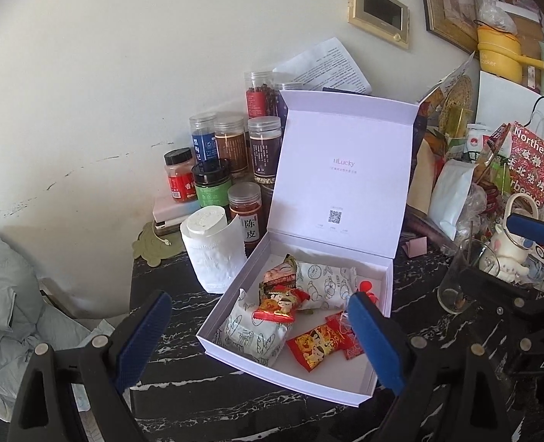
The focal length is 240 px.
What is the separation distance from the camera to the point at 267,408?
0.226 meters

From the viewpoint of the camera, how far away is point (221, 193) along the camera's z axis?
0.414 meters

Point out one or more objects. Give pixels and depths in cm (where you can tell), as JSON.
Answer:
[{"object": "black marble table", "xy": [176, 412], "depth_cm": 21.2}, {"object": "jars", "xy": [233, 158], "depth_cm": 43.8}, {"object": "toilet roll", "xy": [212, 251], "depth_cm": 31.9}, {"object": "white box", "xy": [287, 366], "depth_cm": 27.0}, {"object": "glass cup", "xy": [460, 282]}]

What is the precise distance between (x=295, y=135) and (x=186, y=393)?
17.28 inches

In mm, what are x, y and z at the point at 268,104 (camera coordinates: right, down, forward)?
(-4, -234, 431)

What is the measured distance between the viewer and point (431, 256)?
0.409 meters

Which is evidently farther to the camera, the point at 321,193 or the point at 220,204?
the point at 220,204

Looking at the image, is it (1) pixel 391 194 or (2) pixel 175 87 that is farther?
(2) pixel 175 87

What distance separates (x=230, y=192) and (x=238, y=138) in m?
0.105

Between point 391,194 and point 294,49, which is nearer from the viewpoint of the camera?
point 391,194

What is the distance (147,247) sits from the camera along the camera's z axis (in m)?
0.471

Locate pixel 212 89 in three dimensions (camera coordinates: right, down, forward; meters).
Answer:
(-0.122, -0.278, 0.432)

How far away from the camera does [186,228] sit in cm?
31.6

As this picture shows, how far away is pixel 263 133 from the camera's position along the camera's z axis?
386 millimetres

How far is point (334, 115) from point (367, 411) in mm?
451

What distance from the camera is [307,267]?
0.355 m

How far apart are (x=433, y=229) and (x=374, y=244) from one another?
7.70 inches

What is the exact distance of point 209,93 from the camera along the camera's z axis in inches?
17.10
